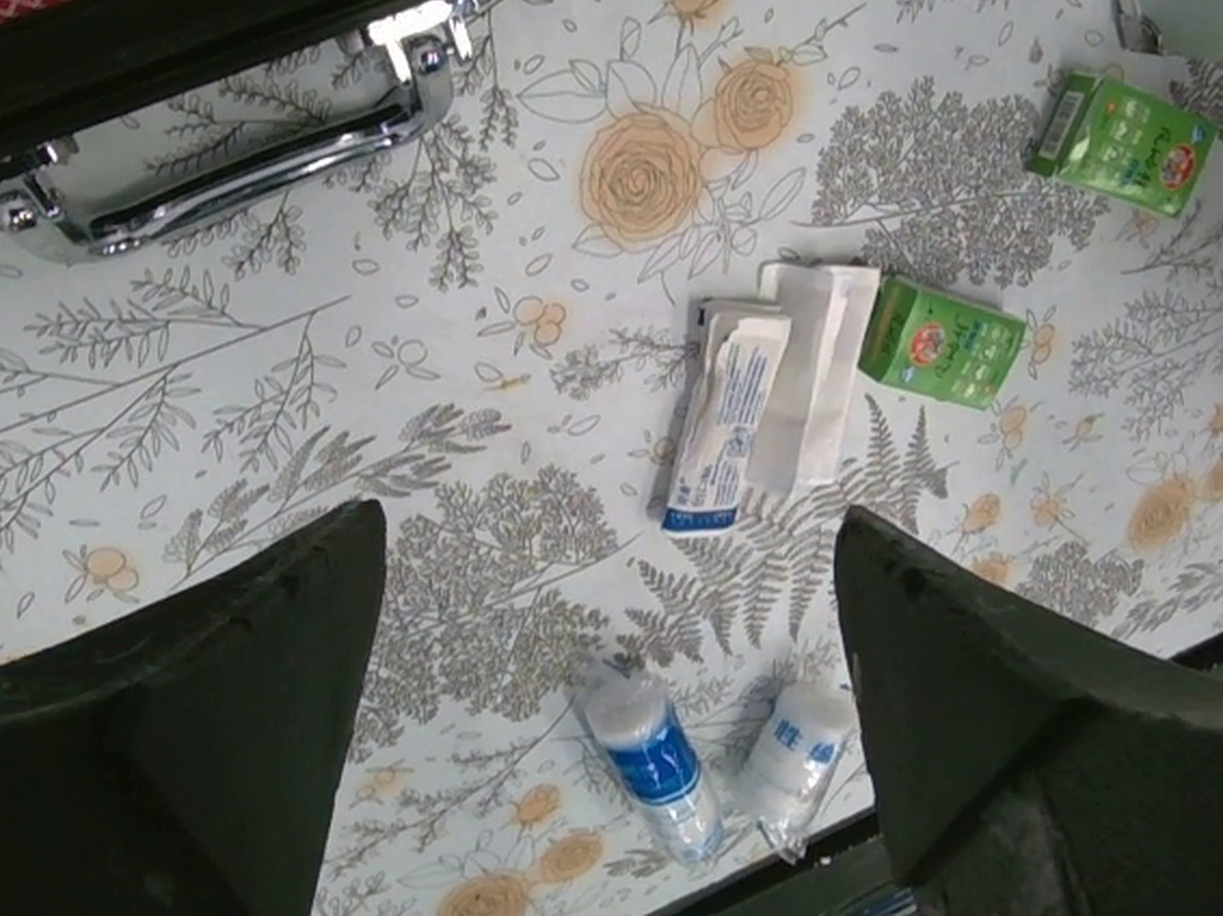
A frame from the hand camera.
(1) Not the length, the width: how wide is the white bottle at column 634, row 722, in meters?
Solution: Maybe 0.028 m.
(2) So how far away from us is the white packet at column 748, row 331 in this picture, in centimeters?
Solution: Close to 29.7 cm.
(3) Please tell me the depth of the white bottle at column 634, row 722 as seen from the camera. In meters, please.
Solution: I'd estimate 0.331 m.
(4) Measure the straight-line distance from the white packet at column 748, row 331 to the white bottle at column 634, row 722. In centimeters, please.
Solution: Estimated: 14.5 cm.
